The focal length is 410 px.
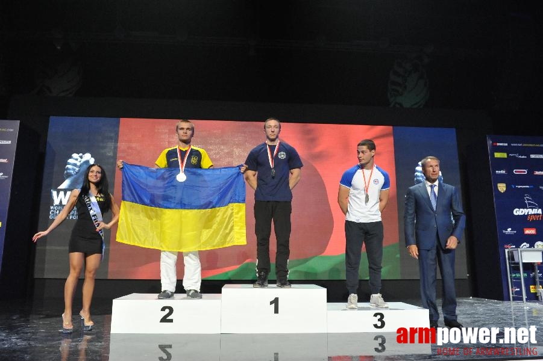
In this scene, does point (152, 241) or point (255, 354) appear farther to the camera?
point (152, 241)

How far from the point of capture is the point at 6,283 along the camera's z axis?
5551 millimetres

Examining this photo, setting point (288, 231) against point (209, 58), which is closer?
point (288, 231)

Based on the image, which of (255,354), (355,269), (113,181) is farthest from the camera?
(113,181)

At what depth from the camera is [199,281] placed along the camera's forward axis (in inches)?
147

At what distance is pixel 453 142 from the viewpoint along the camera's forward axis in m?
6.71

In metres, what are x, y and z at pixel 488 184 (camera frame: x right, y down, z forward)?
(3.37, 0.06, 6.33)

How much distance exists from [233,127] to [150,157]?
134cm

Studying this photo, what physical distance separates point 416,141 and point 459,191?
108 centimetres

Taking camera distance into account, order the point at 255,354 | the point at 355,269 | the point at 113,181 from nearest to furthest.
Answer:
1. the point at 255,354
2. the point at 355,269
3. the point at 113,181

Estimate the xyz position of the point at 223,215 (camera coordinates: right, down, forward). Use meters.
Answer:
(-0.46, 0.34, 3.93)

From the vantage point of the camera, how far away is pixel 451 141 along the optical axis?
6715mm

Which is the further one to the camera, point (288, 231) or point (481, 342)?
point (288, 231)

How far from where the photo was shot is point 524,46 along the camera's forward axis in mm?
6418

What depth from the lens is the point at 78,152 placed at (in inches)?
244

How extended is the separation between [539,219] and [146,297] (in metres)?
5.84

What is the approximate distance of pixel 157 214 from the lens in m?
3.86

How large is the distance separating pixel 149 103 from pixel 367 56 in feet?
12.2

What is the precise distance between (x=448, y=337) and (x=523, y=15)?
214 inches

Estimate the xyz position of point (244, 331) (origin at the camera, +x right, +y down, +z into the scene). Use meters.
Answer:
(-0.23, 1.29, 3.47)

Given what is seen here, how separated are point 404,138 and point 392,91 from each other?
94cm

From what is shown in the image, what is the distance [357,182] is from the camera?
3.82m

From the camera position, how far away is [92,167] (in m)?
3.73
